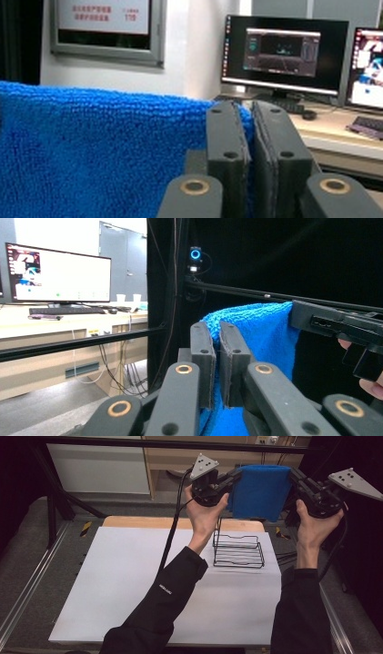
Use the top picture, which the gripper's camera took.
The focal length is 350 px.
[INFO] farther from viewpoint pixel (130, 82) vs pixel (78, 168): pixel (130, 82)
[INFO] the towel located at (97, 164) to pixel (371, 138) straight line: 1.3 m
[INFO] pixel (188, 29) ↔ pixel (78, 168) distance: 1.4 m
